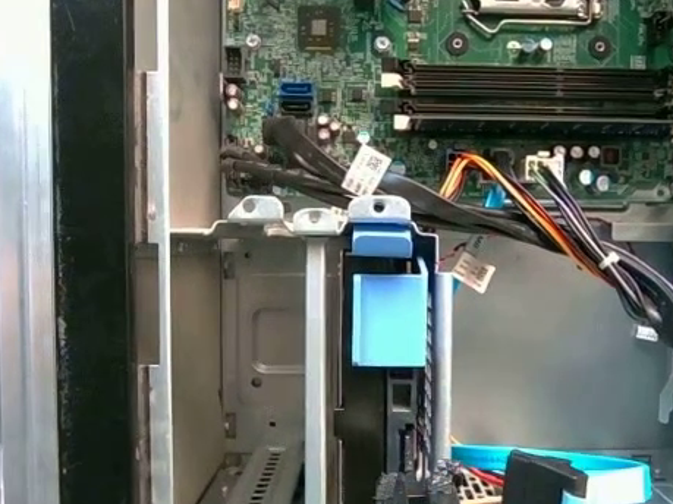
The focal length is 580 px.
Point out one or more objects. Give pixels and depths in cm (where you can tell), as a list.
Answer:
- blue flat cable (587,478)
- metal drive cage (257,339): 32.0 cm
- disk (389,317): 16.1 cm

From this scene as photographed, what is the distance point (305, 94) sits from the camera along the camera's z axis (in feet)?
0.971

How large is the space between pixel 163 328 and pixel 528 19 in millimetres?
245

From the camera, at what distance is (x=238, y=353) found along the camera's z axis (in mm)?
319

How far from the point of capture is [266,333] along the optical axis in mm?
320

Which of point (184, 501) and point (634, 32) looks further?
point (634, 32)

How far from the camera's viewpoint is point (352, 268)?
16.5cm

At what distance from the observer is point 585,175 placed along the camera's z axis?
0.945ft

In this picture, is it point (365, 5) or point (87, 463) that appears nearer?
point (87, 463)

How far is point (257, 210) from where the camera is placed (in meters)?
0.162

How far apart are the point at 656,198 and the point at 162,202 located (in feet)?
0.849

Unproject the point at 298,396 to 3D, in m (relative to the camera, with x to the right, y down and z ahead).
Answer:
(-0.021, 0.079, 0.319)

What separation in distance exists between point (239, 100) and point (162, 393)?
7.24 inches

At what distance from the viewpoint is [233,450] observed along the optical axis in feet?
1.048

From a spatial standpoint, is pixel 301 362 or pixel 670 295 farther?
pixel 301 362

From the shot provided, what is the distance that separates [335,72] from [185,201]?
111 millimetres

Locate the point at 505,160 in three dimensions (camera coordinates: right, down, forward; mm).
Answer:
(79, -43, 268)

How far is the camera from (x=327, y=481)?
0.170 meters
